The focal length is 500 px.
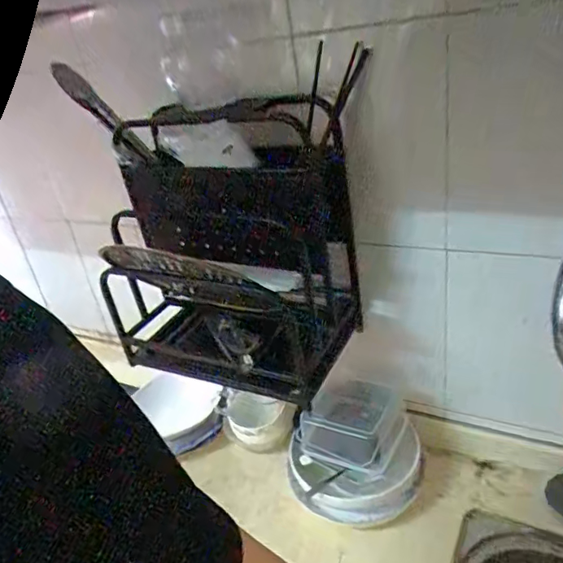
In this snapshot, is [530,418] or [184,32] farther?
[530,418]

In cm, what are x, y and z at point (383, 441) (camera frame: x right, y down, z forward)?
(17.0, 26.6, 83.5)

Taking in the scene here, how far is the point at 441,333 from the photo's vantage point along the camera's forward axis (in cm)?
81.3

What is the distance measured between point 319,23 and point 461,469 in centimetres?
69.8

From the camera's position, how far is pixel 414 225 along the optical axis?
70.5 cm

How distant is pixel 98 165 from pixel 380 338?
0.62 meters

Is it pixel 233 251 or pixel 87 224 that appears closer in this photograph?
pixel 233 251

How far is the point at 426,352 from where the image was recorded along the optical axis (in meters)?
0.84

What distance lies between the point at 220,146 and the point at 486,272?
1.350 ft

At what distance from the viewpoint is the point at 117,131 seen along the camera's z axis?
75.8 centimetres

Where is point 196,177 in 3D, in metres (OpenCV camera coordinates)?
(-0.123, -0.150, 0.728)

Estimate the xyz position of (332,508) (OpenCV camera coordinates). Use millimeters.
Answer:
(77, 343, 758)

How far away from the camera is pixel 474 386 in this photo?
826mm

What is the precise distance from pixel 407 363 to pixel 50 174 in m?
0.79

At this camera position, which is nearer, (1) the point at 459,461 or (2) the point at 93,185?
(1) the point at 459,461

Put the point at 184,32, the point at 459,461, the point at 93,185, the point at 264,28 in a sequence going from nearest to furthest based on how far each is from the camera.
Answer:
the point at 184,32 → the point at 264,28 → the point at 459,461 → the point at 93,185

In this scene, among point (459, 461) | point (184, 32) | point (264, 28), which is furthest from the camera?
point (459, 461)

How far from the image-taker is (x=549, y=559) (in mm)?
706

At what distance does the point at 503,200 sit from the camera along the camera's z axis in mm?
599

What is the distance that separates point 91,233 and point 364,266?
59.3 centimetres

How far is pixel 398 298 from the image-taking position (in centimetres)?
81.1

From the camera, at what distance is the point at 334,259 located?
78.4 cm

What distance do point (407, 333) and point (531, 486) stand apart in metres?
0.30
